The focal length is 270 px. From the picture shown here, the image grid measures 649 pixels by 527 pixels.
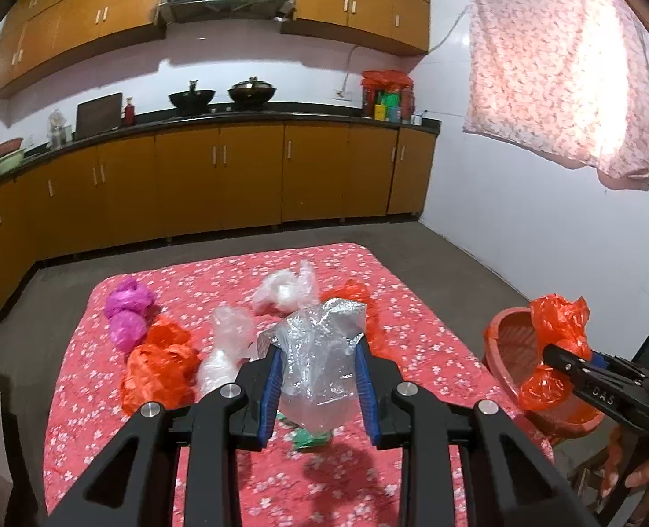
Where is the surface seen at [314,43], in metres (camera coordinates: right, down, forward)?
(-0.068, -1.732, 1.607)

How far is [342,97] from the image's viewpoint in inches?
75.75

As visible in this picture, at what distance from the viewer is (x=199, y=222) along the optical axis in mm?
1510

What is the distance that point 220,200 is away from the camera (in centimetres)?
149.6

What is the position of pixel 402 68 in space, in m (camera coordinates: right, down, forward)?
(0.701, -1.750, 1.898)

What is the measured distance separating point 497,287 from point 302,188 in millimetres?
1347

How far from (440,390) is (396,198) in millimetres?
1848

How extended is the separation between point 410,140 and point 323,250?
160.2 cm

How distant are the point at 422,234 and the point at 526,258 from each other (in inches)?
32.23

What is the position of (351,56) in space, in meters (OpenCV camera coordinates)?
(0.227, -1.713, 1.752)

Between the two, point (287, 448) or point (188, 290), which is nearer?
point (287, 448)

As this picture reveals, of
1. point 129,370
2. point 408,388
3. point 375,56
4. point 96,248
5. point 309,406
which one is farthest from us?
point 375,56

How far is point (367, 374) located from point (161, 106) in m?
2.149

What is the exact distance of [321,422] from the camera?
0.347 ft

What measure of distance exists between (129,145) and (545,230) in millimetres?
2341

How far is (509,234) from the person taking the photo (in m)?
1.368

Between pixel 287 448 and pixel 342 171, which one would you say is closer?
pixel 287 448

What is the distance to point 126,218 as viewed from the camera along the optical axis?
4.248 ft

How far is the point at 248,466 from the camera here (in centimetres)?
17.8

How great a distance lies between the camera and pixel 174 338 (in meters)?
0.251

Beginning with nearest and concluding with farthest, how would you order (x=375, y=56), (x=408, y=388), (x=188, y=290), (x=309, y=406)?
1. (x=408, y=388)
2. (x=309, y=406)
3. (x=188, y=290)
4. (x=375, y=56)

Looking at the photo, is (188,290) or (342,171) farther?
(342,171)

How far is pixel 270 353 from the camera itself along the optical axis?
3.95 inches
